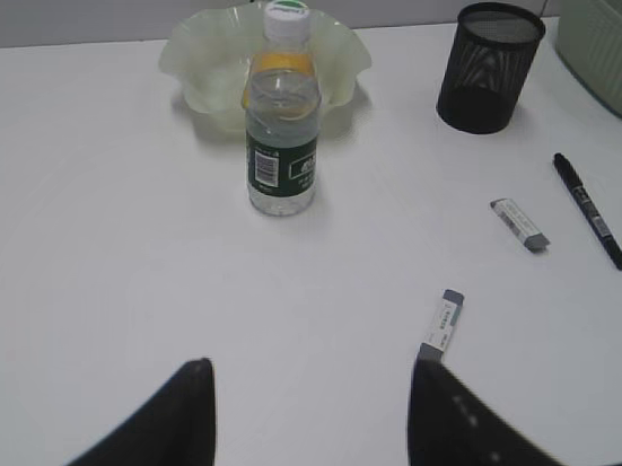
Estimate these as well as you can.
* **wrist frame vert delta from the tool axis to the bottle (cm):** up: 4.0
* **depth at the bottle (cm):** 40.3
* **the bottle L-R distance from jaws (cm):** left: 1.7
